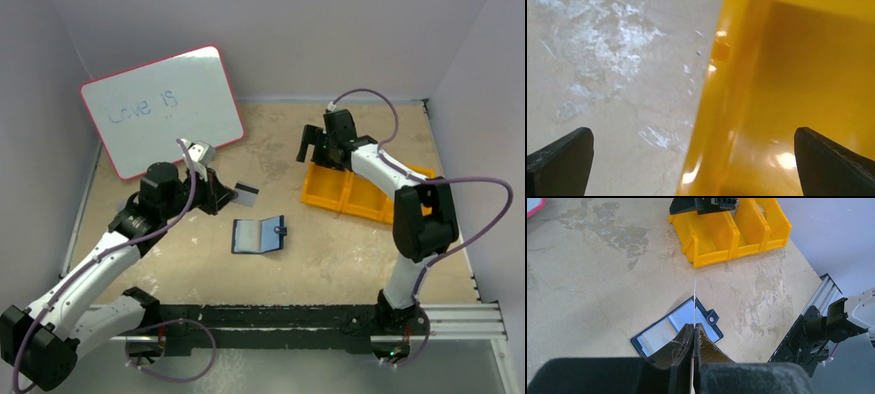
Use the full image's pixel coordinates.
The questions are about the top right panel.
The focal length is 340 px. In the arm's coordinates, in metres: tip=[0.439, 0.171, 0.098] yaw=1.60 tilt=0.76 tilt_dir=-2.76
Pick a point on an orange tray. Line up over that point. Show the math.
Orange tray: pixel (861, 134)
Where the gripper would land: (697, 131)
Error right in the image ≈ 0.079 m
Error up in the image ≈ -0.016 m
Image right, in the arm's axes = (cos(yaw), sin(yaw)) = (cos(1.60), sin(1.60)) = (-0.029, 1.000)
Image up, in the arm's axes = (-sin(yaw), cos(yaw)) = (-1.000, -0.029)
Move = error right × image right + error up × image up = 0.079 × (-0.029, 1.000) + (-0.016) × (-1.000, -0.029) = (0.014, 0.079) m
Goal = tip + move = (0.439, 0.171) + (0.014, 0.079) = (0.453, 0.250) m
Length of the move = √(0.014² + 0.079²) = 0.080 m
Lined up before the move (within 0.02 m)? 0.080 ≥ 0.02, so no
